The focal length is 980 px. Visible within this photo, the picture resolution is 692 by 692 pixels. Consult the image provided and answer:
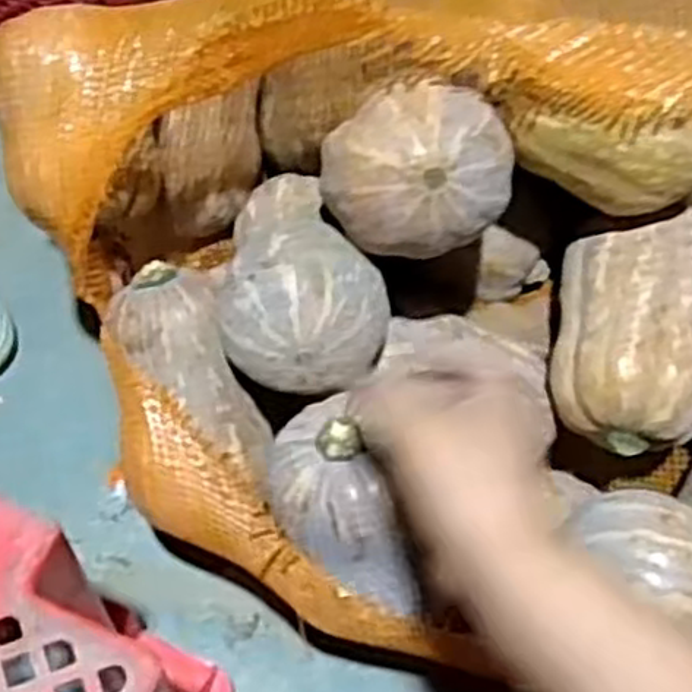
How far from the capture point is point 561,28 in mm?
571

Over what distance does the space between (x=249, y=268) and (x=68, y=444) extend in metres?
0.297

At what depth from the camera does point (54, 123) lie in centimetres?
56.3

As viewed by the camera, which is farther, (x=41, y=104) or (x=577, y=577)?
(x=41, y=104)

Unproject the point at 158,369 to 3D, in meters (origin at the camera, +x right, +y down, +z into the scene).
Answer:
(-0.115, 0.014, 0.592)

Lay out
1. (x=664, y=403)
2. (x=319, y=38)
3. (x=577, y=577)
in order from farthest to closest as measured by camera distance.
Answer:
1. (x=664, y=403)
2. (x=319, y=38)
3. (x=577, y=577)

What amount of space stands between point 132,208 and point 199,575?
0.294 meters

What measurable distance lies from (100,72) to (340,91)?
17.4 centimetres

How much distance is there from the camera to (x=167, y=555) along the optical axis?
0.743 m

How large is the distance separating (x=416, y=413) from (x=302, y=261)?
15.5 centimetres

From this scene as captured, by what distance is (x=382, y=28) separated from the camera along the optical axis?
499 millimetres

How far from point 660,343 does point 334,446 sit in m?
0.216

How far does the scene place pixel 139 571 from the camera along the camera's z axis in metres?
0.734

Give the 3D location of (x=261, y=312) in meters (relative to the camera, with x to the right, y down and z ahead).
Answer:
(-0.049, -0.020, 0.551)

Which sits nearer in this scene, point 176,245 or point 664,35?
point 664,35

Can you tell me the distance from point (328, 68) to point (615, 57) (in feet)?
0.622

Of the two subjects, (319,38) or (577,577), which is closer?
(577,577)

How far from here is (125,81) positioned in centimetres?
56.9

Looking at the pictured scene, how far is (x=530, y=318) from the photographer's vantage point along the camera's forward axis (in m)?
0.736

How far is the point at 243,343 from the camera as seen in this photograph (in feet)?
1.839

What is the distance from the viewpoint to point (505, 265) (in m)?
0.704

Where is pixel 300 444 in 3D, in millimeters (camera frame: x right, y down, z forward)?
(-27, 54, 553)

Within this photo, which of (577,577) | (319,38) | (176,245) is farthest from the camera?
(176,245)
